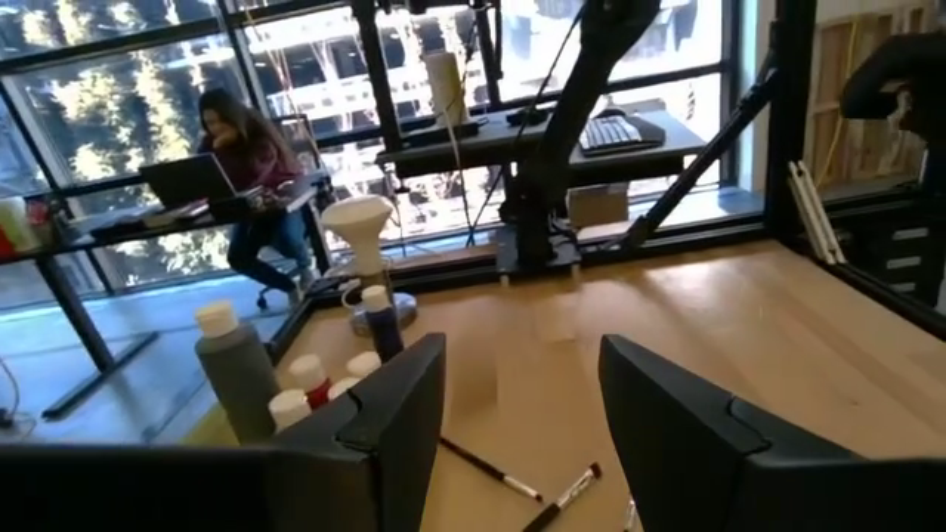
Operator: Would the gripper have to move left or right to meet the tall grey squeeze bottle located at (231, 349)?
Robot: The tall grey squeeze bottle located at (231, 349)? left.
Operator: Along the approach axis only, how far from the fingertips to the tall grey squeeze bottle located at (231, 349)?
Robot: 24.6 cm in the pointing direction.
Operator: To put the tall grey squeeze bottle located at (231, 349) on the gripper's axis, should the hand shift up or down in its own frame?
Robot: Go down.
